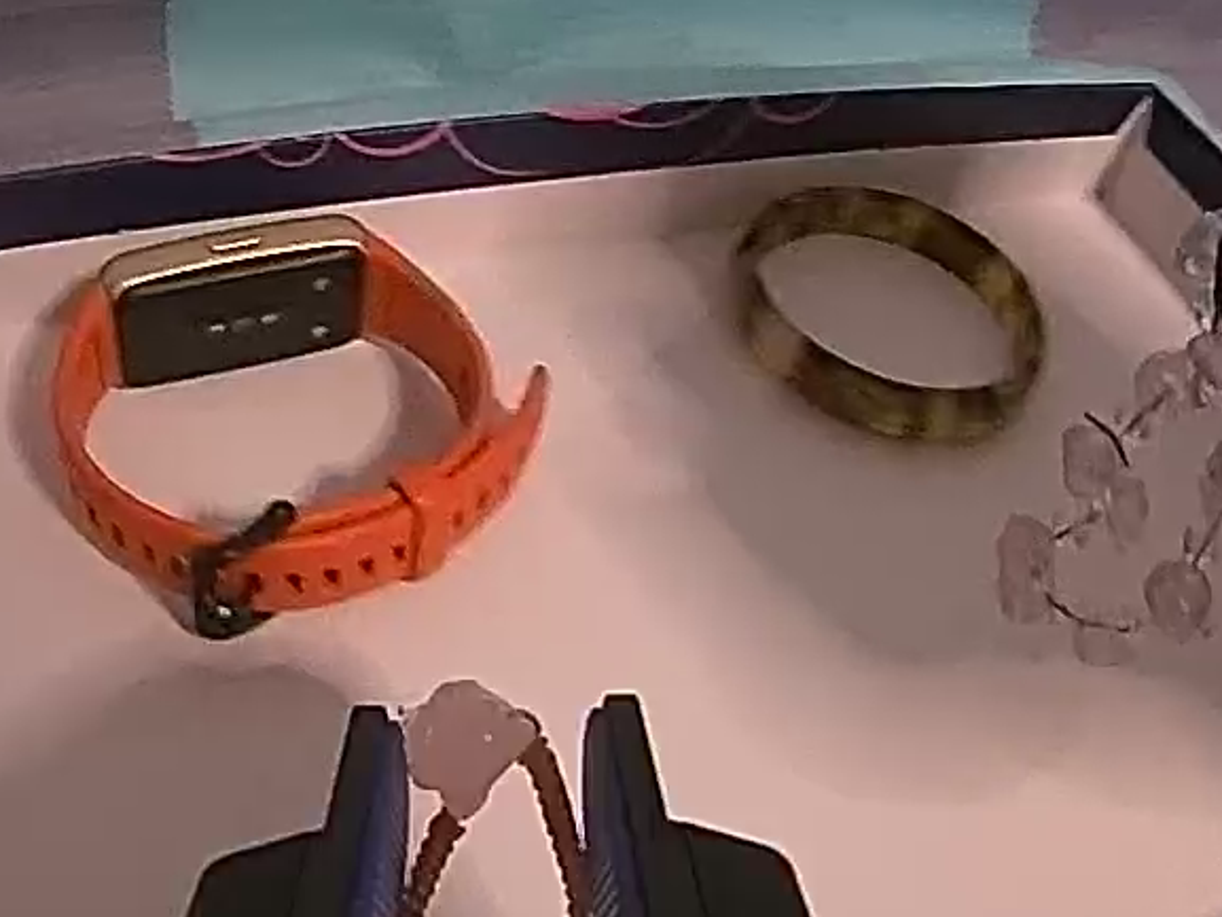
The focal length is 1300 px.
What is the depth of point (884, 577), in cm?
19.7
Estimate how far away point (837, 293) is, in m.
0.24
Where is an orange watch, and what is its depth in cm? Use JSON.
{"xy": [221, 301], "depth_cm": 19.8}
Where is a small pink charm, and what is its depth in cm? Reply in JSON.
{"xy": [469, 731], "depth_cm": 13.2}
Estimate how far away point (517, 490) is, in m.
0.20
